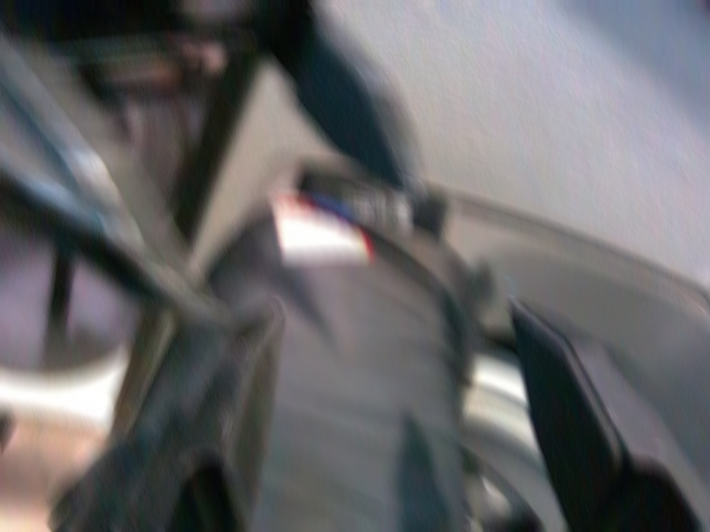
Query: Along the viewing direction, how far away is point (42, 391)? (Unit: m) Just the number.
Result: 0.748
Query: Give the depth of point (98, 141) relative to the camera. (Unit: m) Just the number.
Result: 0.077
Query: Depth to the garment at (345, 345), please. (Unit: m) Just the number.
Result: 0.174
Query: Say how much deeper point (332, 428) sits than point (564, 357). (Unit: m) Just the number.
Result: 0.063
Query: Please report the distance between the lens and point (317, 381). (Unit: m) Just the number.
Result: 0.160
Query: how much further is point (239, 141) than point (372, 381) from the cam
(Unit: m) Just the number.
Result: 0.265
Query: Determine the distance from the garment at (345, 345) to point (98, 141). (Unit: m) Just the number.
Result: 0.119
